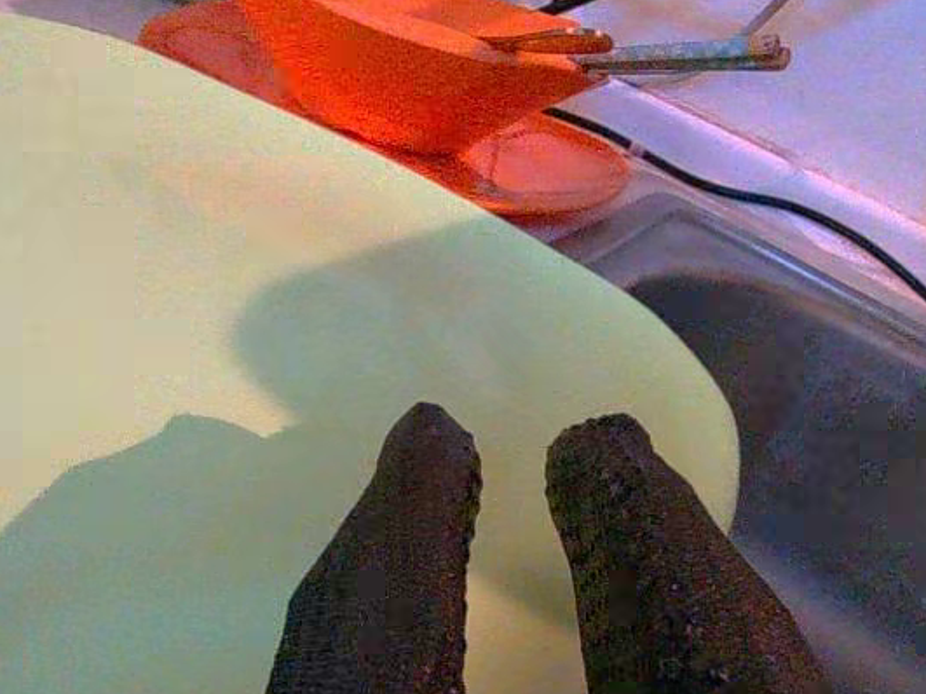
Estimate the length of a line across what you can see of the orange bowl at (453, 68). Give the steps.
Physical span ≈ 11.7 cm
Opposite edges: (276, 68), (579, 68)
Span in the image = 579 − 276 = 303 px
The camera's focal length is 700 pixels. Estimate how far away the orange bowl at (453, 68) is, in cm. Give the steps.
Distance from the camera = focal length × physical span / span in the image = 700 × 11.7 / 303 = 27.0 cm
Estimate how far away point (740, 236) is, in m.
0.388
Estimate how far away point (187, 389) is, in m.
0.134
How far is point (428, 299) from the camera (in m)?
0.182
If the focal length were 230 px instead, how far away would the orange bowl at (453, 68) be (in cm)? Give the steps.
Distance from the camera = focal length × physical span / span in the image = 230 × 11.7 / 303 = 8.9 cm
